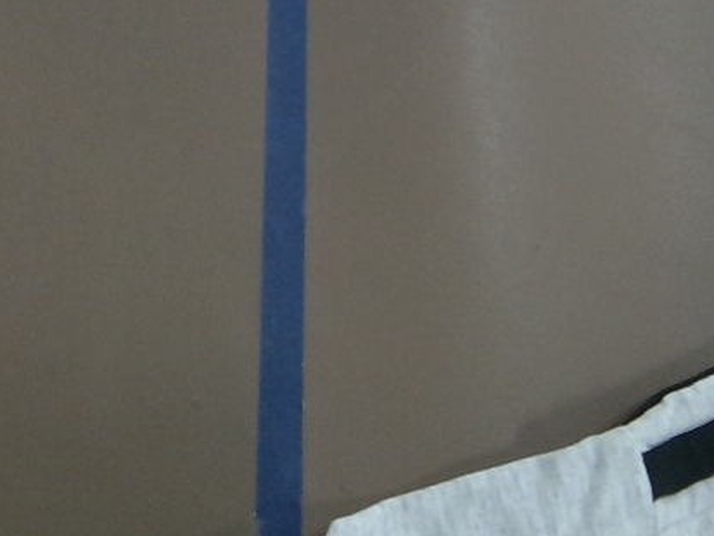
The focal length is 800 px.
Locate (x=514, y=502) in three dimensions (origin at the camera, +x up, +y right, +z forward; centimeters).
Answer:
(-5.1, 3.4, 17.8)

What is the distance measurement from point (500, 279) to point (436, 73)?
0.185ft

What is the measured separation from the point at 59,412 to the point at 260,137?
0.255 feet

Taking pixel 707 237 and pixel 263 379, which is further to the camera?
pixel 707 237

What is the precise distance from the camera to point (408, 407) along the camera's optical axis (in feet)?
0.61

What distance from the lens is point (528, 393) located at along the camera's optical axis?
194 millimetres

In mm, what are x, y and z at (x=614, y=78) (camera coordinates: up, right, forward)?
(52, 71, 223)

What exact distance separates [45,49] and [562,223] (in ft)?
0.44

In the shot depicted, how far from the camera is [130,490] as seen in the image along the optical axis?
0.549ft

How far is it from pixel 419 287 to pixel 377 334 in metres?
0.02

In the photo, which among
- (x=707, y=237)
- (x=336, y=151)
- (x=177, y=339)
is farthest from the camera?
(x=707, y=237)

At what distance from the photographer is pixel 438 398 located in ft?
0.62

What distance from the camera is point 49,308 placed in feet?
0.56

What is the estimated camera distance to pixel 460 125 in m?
0.21

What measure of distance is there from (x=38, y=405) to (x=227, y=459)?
0.04 m

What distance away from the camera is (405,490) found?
0.595 ft

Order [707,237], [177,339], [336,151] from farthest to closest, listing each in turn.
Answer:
[707,237], [336,151], [177,339]

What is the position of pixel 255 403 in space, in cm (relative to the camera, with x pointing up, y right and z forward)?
(-3.0, -2.3, 17.8)

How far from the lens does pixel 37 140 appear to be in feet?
0.59

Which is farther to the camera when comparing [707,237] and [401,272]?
[707,237]

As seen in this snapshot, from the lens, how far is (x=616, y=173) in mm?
215

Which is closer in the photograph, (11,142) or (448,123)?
(11,142)

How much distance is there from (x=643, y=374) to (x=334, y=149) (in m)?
0.10
